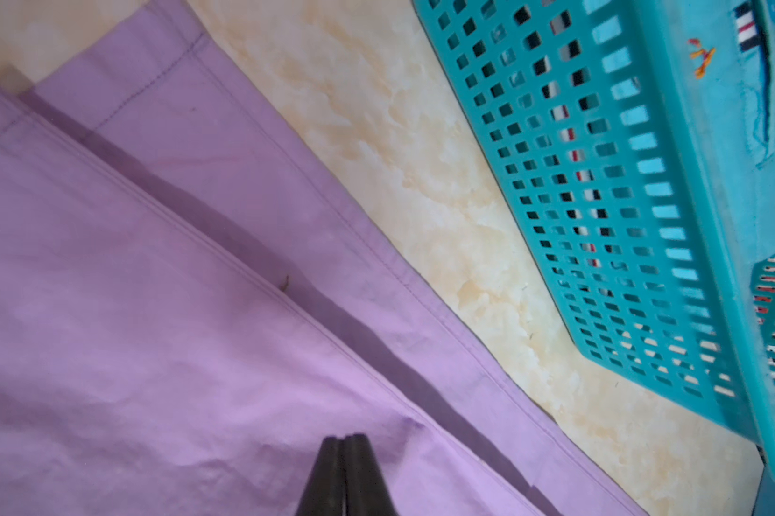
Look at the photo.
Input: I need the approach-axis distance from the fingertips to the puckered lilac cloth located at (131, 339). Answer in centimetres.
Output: 3.5 cm or so.
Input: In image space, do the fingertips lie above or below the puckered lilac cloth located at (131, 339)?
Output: In the photo, the fingertips are below the puckered lilac cloth located at (131, 339).
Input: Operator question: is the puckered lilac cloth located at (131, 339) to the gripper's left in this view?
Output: yes
